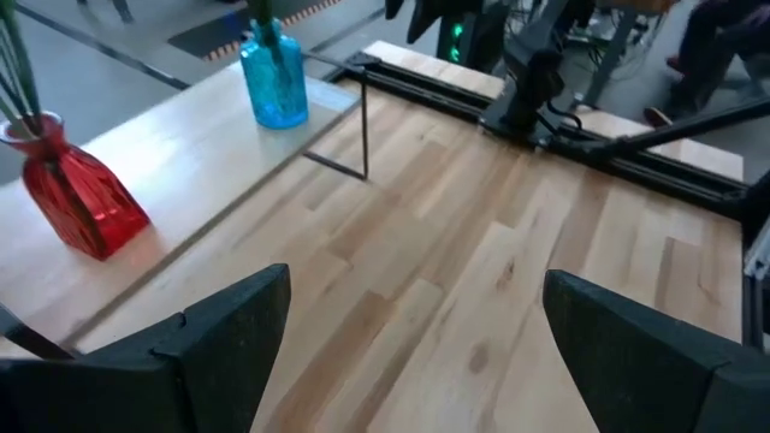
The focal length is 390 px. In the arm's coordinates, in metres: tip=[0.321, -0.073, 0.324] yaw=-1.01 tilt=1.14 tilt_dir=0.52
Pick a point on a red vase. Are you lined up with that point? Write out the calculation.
Red vase: pixel (94, 214)
Going straight down, the gripper lands: below the picture
Offset right in the picture ≈ -0.231 m
Offset up in the picture ≈ 0.152 m
Picture right, in the arm's axes = (cos(yaw), sin(yaw)) = (cos(-1.01), sin(-1.01)) = (0.532, -0.847)
Picture up, in the arm's axes = (-sin(yaw), cos(yaw)) = (0.847, 0.532)
Move = offset right * picture right + offset up * picture up = -0.231 * (0.532, -0.847) + 0.152 * (0.847, 0.532) = (0.006, 0.277) m
New position = tip + move = (0.321, -0.073) + (0.006, 0.277) = (0.327, 0.204) m
Distance to move = sqrt(0.006^2 + 0.277^2) = 0.277 m
Lined up (within 0.02 m)? 0.277 >= 0.02, so no
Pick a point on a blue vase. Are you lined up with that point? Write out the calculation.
Blue vase: pixel (271, 54)
Going straight down, the gripper lands: below the picture
Offset right in the picture ≈ -0.124 m
Offset up in the picture ≈ 0.338 m
Picture right, in the arm's axes = (cos(yaw), sin(yaw)) = (cos(-1.01), sin(-1.01)) = (0.532, -0.847)
Picture up, in the arm's axes = (-sin(yaw), cos(yaw)) = (0.847, 0.532)
Move = offset right * picture right + offset up * picture up = -0.124 * (0.532, -0.847) + 0.338 * (0.847, 0.532) = (0.220, 0.285) m
New position = tip + move = (0.321, -0.073) + (0.220, 0.285) = (0.541, 0.212) m
Distance to move = sqrt(0.220^2 + 0.285^2) = 0.360 m
Lined up (within 0.02 m)? 0.360 >= 0.02, so no
